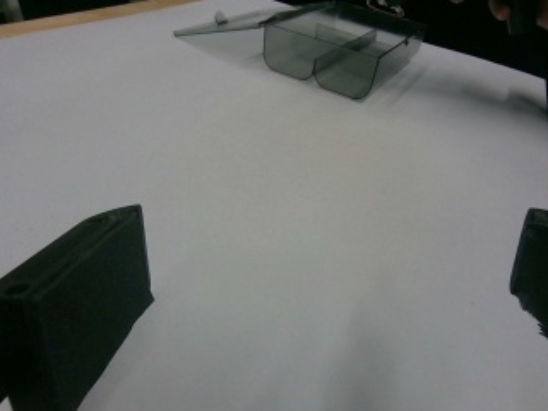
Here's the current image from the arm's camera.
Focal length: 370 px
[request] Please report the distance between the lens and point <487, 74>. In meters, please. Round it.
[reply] 0.48m
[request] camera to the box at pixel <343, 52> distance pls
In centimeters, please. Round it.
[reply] 35cm
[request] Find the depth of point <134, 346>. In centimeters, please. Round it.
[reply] 15cm
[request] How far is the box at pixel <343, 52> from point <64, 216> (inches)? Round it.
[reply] 11in
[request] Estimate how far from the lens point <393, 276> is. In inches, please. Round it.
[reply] 8in
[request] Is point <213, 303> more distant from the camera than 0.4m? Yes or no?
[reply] No
